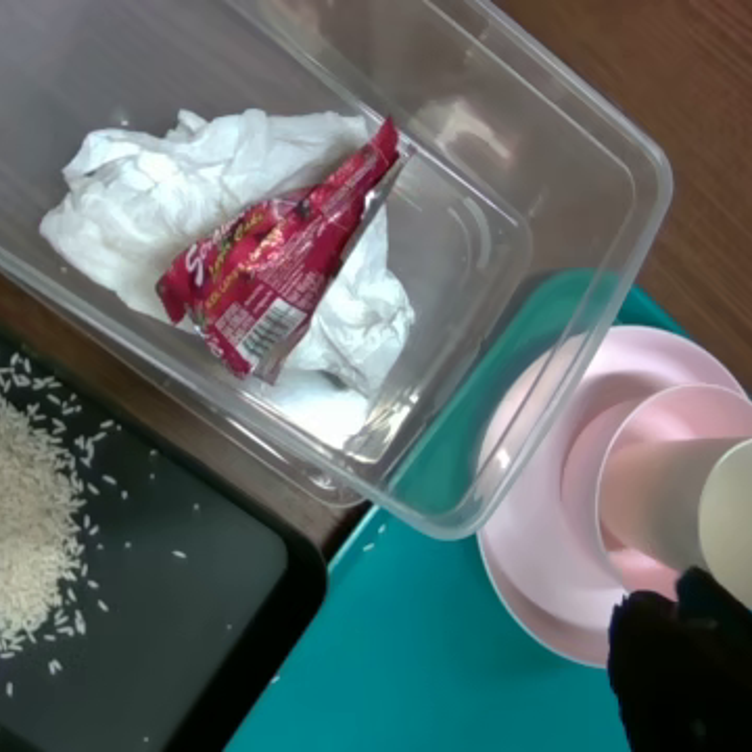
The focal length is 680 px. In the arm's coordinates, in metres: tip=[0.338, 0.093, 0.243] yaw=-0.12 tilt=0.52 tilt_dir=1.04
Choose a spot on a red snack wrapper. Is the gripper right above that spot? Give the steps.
Red snack wrapper: at (249, 280)
Spot straight below the gripper: (175, 454)
Offset right in the image ≈ 0.029 m
Offset up in the image ≈ 0.081 m
Image right, in the arm's axes = (cos(yaw), sin(yaw)) = (cos(-0.12), sin(-0.12)) = (0.993, -0.120)
Image up, in the arm's axes = (-sin(yaw), cos(yaw)) = (0.120, 0.993)
Move = offset right × image right + offset up × image up = 0.029 × (0.993, -0.120) + 0.081 × (0.120, 0.993) = (0.039, 0.077) m
Target = tip + move = (0.338, 0.093) + (0.039, 0.077) = (0.377, 0.170) m
Distance to move = √(0.039² + 0.077²) = 0.086 m
Lined up (within 0.02 m)? 0.086 ≥ 0.02, so no
